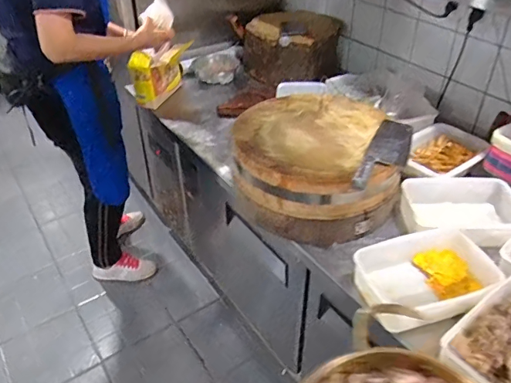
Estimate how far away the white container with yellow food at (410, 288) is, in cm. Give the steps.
Endpoints: (363, 298), (492, 260)
Actual span ~ 27.7 cm
Apparent span = sqrt((492 - 363)**2 + (298 - 260)**2) = 134 px
Focal length ~ 460 px
Depth = focal length * actual span / apparent span = 460 * 27.7 / 134 = 95.1 cm
